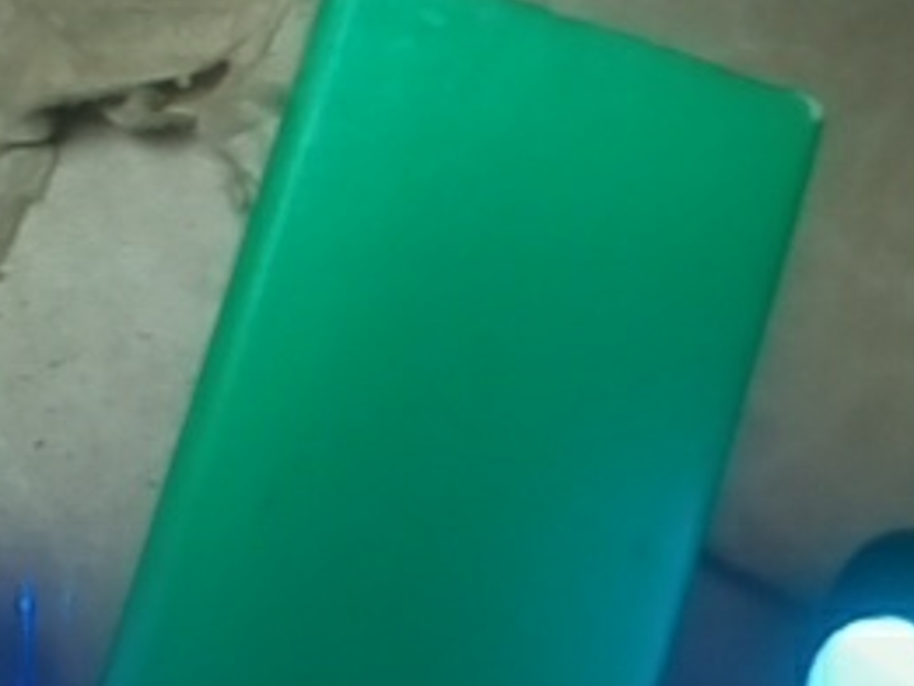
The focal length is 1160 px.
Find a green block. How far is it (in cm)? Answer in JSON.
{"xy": [390, 645], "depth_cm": 6.0}
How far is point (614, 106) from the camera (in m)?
0.06
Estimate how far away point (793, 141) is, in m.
0.06
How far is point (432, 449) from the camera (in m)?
0.06
